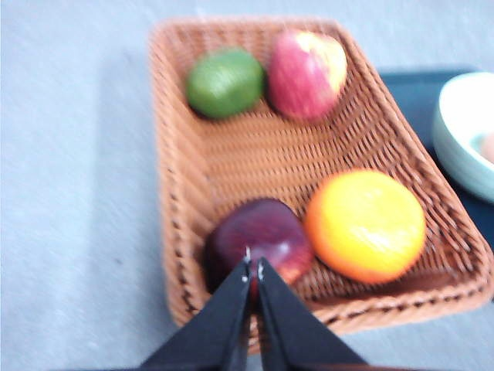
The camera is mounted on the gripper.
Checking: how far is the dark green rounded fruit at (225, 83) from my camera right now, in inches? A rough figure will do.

12

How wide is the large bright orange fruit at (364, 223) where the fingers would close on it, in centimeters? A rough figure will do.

8

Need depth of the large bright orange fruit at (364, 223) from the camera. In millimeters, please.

216

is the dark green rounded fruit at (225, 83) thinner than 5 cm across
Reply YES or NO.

NO.

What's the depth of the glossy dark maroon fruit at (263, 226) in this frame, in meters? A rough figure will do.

0.20

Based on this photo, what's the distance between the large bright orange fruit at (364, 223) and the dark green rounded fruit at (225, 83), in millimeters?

167

